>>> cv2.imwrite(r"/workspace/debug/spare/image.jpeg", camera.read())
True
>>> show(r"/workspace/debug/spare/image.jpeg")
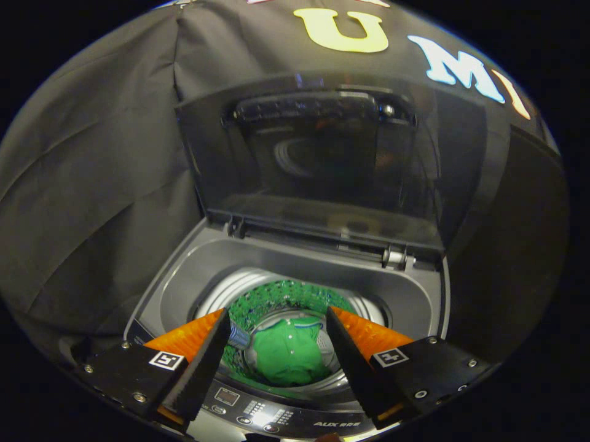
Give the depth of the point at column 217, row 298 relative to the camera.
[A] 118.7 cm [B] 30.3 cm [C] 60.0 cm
B
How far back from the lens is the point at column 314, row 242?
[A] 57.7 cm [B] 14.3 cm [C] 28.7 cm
C
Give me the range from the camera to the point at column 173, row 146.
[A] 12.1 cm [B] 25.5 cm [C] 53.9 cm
C
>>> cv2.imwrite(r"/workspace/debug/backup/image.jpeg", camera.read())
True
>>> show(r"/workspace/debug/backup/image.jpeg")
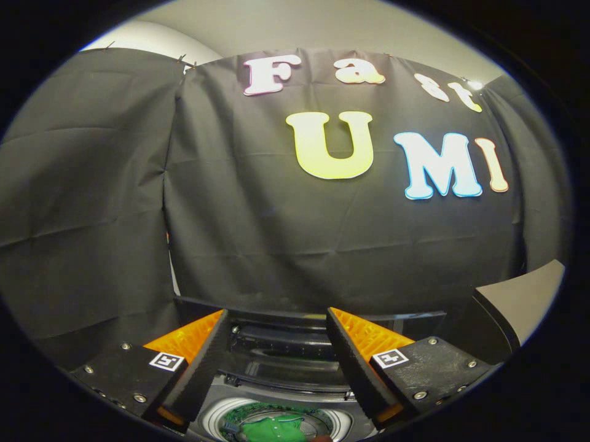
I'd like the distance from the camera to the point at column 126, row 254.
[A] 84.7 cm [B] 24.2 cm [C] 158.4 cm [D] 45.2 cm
D
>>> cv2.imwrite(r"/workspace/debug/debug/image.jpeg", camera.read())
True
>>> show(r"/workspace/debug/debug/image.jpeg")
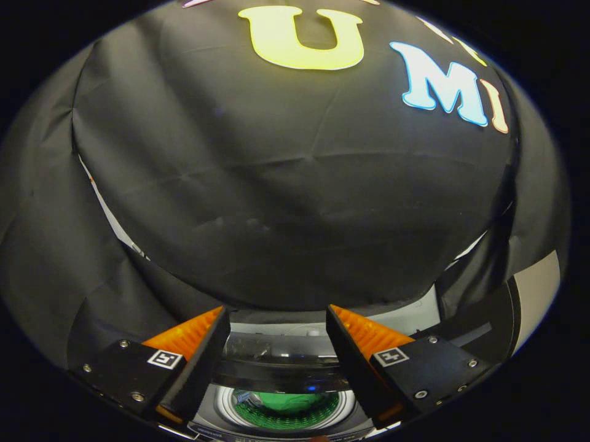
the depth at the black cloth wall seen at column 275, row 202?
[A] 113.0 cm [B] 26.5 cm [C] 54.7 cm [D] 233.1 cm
C
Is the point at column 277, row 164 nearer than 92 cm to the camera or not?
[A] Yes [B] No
A
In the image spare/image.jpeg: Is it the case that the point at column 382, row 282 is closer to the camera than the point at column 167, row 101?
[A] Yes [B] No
A
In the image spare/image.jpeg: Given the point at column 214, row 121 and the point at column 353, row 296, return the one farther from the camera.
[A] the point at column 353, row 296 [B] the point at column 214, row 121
A
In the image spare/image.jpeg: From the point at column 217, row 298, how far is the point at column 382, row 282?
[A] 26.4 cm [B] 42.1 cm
A
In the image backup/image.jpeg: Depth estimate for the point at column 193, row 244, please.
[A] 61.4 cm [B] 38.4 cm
A
